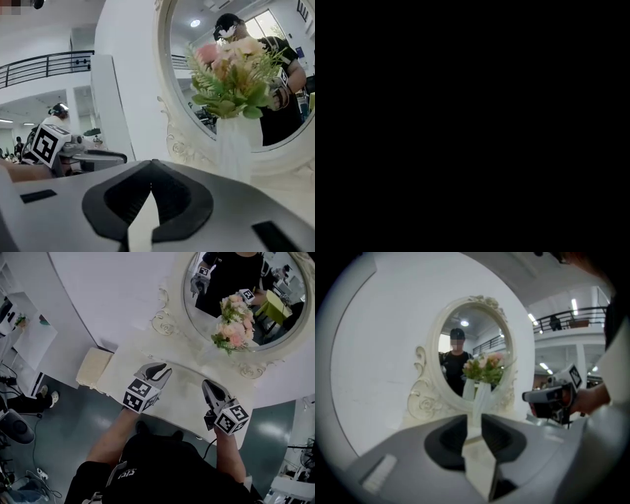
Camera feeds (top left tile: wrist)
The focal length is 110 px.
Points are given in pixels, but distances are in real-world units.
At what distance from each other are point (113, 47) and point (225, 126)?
4.188ft

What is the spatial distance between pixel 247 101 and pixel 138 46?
0.606 m

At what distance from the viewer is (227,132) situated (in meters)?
0.181

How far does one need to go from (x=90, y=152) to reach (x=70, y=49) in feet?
14.752

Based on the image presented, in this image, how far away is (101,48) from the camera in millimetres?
1489

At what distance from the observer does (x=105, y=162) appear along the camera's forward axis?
19.6cm

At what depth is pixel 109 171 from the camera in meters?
0.083

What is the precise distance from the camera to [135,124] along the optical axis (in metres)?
0.878

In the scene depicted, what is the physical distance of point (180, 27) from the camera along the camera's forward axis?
0.283 m

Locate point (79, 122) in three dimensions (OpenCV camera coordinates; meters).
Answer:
(-2.097, -0.030, 2.502)

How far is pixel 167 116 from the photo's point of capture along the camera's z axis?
17.41 inches

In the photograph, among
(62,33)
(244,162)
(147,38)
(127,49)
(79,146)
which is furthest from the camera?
(62,33)

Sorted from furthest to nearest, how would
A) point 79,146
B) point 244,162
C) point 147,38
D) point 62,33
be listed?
point 62,33, point 147,38, point 79,146, point 244,162

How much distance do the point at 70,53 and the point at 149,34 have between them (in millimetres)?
3779

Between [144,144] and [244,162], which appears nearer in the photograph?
[244,162]

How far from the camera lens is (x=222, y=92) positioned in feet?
0.476

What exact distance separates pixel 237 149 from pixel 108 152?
0.895 ft

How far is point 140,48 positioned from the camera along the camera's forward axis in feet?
1.615

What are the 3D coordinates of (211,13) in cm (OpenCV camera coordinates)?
(16.2, -31.2, 18.9)

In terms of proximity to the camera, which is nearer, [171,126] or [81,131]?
[171,126]

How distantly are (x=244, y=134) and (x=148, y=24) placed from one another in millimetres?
556

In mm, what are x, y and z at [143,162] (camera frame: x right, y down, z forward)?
(-14, 37, 109)
